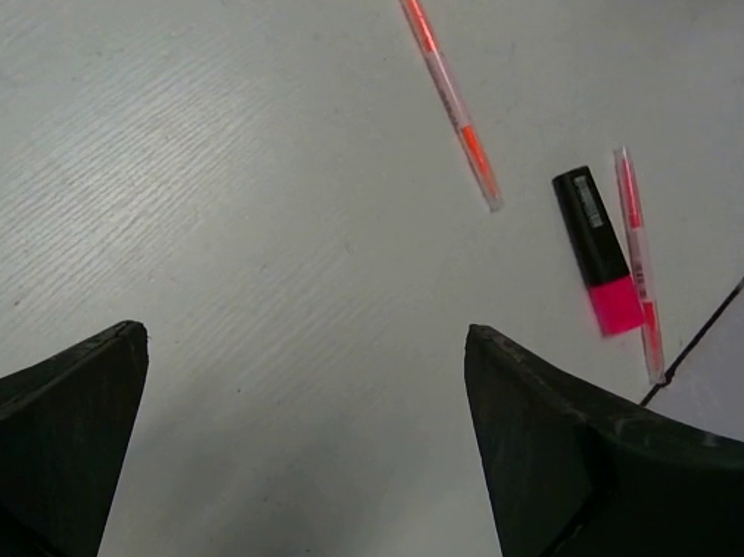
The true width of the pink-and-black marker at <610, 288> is 2.7cm.
